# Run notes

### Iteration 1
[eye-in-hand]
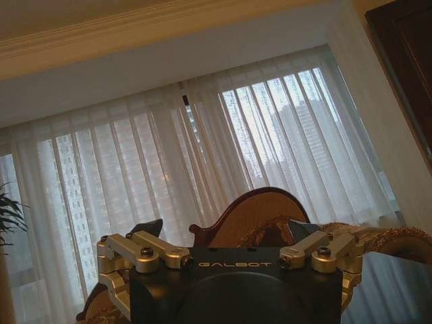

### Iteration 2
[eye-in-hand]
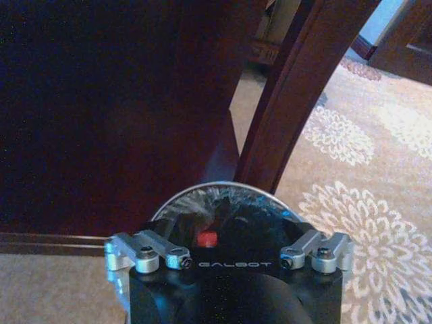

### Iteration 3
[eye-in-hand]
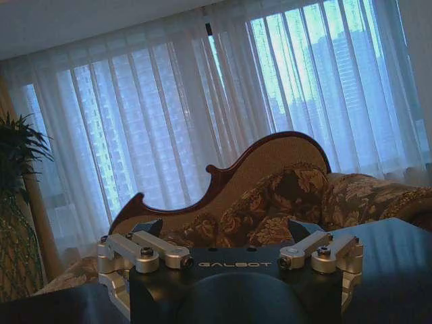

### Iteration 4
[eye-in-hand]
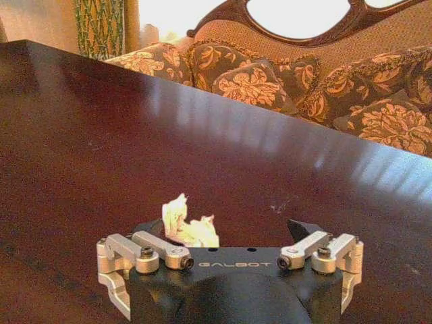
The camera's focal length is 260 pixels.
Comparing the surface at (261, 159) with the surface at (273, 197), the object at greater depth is the surface at (261, 159).
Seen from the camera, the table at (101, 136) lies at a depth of 0.34 metres.
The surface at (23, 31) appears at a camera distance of 2.00 metres.
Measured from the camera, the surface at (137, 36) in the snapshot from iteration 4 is 2.37 metres away.
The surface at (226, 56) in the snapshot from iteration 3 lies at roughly 2.37 metres from the camera.
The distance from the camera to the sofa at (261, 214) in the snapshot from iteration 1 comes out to 1.79 metres.
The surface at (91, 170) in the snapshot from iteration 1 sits 2.44 metres from the camera.
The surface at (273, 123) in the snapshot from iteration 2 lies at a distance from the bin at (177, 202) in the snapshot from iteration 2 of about 0.18 metres.
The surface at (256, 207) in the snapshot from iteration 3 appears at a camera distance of 1.56 metres.
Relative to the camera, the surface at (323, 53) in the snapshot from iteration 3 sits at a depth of 2.31 metres.
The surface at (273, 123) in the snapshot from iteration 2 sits 0.38 metres from the camera.
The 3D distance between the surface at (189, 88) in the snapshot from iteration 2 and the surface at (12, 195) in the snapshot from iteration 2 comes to 0.48 metres.
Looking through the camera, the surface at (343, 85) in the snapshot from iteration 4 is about 1.21 metres away.
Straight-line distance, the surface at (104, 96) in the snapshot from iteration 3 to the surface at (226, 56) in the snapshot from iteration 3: 1.17 metres.
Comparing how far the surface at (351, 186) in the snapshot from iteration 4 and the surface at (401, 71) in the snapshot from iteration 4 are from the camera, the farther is the surface at (401, 71) in the snapshot from iteration 4.
